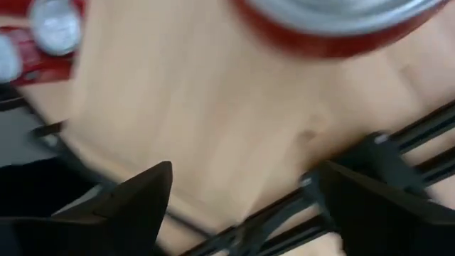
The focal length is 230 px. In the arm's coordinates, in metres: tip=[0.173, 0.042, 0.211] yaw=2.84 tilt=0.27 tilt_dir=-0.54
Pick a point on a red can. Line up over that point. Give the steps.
Red can: at (29, 67)
Spot straight below the gripper: (264, 125)
Error right in the picture ≈ -0.259 m
Error up in the picture ≈ 0.041 m
Picture right, in the arm's axes = (cos(yaw), sin(yaw)) = (cos(2.84), sin(2.84)) = (-0.955, 0.297)
Picture up, in the arm's axes = (-sin(yaw), cos(yaw)) = (-0.297, -0.955)
Move = error right × picture right + error up × picture up = -0.259 × (-0.955, 0.297) + 0.041 × (-0.297, -0.955) = (0.235, -0.116) m
New position = tip + move = (0.173, 0.042) + (0.235, -0.116) = (0.408, -0.074) m
Length of the move = √(0.235² + (-0.116)²) = 0.262 m
Lined up before the move (within 0.02 m)? 0.262 ≥ 0.02, so no
